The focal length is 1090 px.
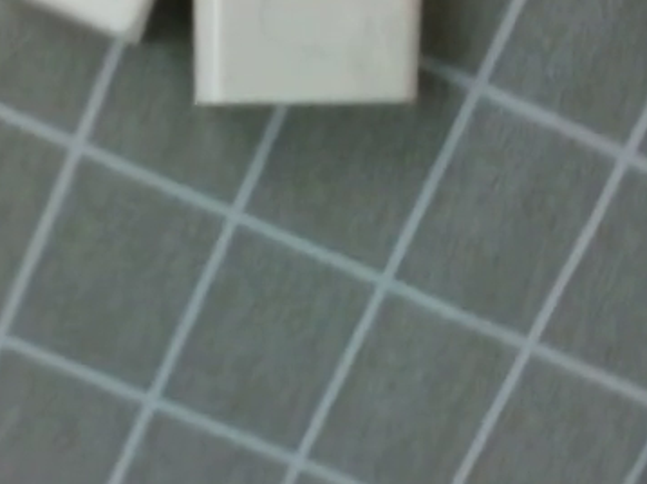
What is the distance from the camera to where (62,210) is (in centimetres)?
24.1

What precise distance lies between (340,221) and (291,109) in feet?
0.090

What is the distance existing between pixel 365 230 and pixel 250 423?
2.05 inches

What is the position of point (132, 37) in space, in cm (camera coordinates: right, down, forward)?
(-3.8, -4.1, 22.3)

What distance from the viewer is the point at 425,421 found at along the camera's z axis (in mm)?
256

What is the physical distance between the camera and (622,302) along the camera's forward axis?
0.865 feet

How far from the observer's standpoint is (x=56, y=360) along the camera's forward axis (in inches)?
9.61

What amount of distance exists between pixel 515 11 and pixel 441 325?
7.3cm

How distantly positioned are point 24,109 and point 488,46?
0.106 meters

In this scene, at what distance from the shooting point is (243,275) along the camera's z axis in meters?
0.247

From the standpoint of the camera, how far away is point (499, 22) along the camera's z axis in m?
0.259

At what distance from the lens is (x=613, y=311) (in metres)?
0.263

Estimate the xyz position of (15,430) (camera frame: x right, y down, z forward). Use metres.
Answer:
(-0.070, 0.043, 0.245)

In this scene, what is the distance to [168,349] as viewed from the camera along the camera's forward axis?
0.810 ft

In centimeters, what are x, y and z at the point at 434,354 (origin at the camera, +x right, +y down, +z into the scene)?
(2.6, 2.6, 25.5)

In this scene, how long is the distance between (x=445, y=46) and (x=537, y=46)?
2.1 cm

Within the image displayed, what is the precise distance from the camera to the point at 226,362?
24.9cm
